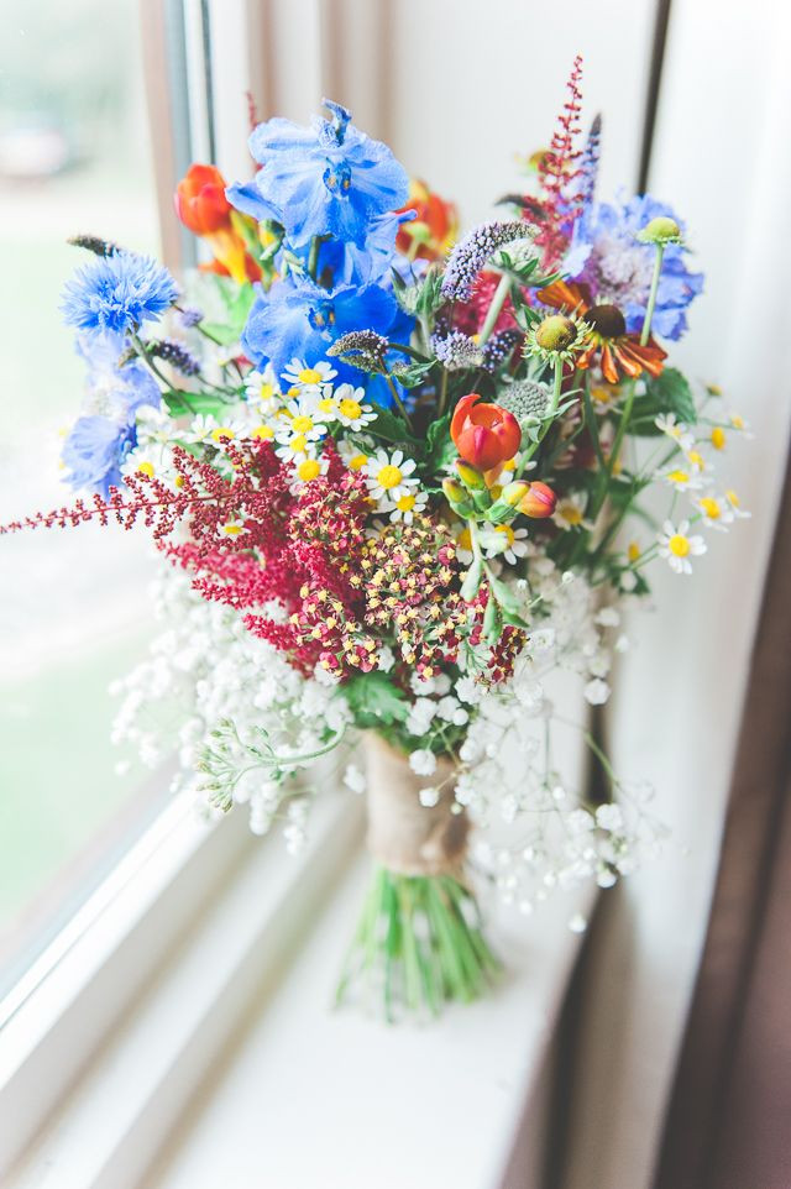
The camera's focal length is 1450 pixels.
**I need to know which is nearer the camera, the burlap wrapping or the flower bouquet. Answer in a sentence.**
It looks like the flower bouquet is nearer.

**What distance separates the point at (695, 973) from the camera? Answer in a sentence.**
That's 27.5 inches.

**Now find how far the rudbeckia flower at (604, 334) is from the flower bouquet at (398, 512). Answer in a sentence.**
My estimate is 3.8 inches.

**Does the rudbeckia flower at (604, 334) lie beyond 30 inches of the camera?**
no

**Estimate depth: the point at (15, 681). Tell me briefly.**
24.6 inches.

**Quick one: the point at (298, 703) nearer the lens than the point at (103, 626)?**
yes

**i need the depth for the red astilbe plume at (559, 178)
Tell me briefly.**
Approximately 21.3 inches.

